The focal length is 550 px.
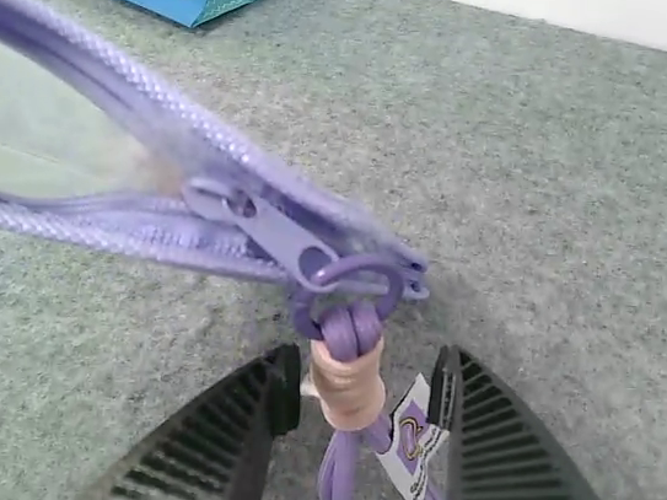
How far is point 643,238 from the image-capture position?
29.2cm

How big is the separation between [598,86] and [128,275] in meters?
0.33

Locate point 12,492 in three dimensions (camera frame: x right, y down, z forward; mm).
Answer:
(-136, 103, 237)

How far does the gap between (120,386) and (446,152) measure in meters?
0.23

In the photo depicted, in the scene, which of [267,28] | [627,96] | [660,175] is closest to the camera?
[660,175]

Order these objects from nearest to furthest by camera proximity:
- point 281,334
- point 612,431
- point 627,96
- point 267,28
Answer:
point 612,431
point 281,334
point 627,96
point 267,28

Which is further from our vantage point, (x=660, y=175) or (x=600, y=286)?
(x=660, y=175)

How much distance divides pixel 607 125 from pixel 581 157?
0.04 m

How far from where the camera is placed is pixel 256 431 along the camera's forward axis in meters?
0.10

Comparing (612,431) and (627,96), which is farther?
(627,96)

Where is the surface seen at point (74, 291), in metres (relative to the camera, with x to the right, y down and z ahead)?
(-0.141, 0.023, 0.306)

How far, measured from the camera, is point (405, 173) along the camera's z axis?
0.34 meters

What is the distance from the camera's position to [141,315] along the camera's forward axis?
0.956ft

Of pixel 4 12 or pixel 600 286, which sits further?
pixel 600 286

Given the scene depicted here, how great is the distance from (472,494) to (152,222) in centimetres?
8.2

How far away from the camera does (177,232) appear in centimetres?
11.9

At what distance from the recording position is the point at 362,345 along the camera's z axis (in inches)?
4.87

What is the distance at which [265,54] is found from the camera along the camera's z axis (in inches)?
17.49

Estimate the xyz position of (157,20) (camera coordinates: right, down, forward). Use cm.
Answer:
(-15.5, -20.3, 49.7)

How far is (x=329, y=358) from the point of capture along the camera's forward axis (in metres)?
0.12

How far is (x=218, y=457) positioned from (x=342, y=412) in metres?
0.05

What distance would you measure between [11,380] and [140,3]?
1.167 ft

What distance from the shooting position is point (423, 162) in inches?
13.66
